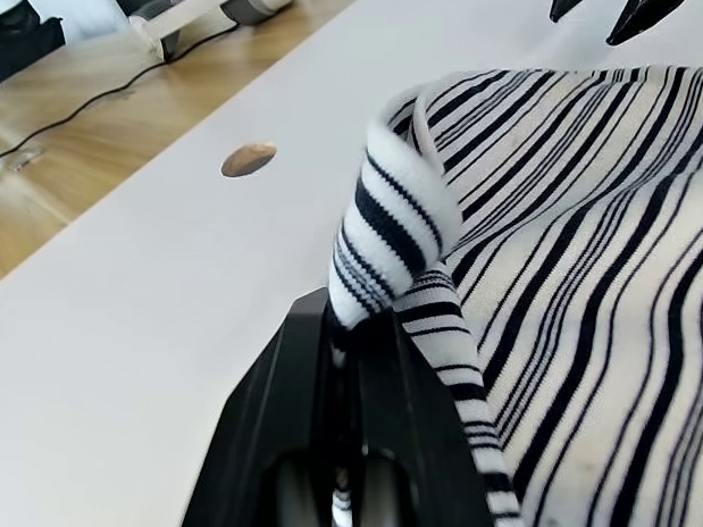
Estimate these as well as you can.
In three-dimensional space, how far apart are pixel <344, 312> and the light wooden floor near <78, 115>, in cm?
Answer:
Estimated: 66.1 cm.
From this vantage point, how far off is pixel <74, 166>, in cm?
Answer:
Roughly 38.6 cm.
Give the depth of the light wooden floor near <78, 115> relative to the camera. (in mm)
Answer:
It's roughly 530 mm from the lens.
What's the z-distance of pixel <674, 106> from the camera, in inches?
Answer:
The depth is 6.9 in.
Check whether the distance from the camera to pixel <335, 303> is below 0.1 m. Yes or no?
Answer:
yes
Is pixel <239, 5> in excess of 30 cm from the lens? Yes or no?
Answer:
yes
